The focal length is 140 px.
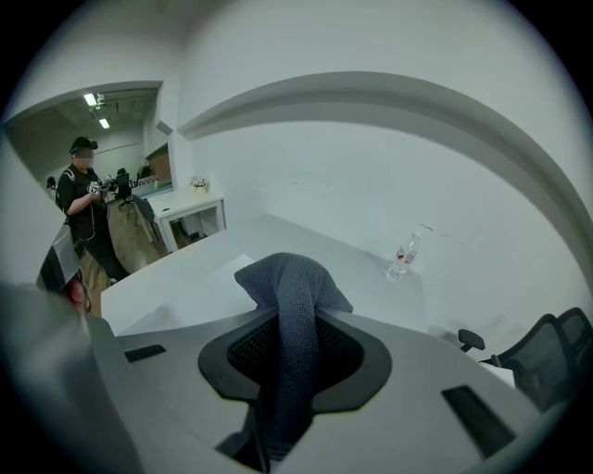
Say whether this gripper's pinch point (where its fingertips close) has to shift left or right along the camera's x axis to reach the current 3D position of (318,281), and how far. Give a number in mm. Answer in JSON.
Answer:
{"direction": "right", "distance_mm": 24}

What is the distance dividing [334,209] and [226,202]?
101.0 centimetres

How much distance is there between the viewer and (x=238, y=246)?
2.017ft

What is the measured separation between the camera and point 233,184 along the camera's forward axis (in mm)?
1052

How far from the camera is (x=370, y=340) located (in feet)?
0.18

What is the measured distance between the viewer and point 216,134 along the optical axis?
0.94 m

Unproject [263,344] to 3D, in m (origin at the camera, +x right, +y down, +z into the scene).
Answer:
(-0.021, 0.066, 0.074)

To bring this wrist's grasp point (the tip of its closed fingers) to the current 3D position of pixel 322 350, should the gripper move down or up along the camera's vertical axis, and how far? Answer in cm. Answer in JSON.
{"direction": "down", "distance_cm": 2.2}

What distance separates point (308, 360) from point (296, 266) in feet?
0.22

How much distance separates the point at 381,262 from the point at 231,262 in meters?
0.68

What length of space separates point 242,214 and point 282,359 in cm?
119.1

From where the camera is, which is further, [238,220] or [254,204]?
[238,220]

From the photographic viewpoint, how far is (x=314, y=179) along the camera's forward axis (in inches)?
26.82

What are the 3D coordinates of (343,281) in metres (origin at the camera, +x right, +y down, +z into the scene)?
(0.175, 0.163, 0.505)

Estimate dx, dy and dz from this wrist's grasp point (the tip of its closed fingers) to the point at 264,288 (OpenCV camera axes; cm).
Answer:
(-2.1, -1.1, 0.7)

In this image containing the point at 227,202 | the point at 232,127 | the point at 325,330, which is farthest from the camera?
the point at 227,202

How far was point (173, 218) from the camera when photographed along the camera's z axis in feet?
2.96

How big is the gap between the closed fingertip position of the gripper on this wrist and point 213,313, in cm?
36.4

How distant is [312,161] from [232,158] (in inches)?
27.35

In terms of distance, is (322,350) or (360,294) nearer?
(322,350)

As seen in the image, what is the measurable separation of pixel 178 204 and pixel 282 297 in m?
1.41

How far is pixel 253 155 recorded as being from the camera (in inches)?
32.59

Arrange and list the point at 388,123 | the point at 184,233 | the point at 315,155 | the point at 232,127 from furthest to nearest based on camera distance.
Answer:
the point at 184,233
the point at 232,127
the point at 315,155
the point at 388,123

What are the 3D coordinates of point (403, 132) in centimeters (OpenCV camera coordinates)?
(41.5, -41.4, 38.7)

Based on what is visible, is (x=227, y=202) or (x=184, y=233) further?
(x=184, y=233)

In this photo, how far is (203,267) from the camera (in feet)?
1.57

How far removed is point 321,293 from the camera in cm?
11.0
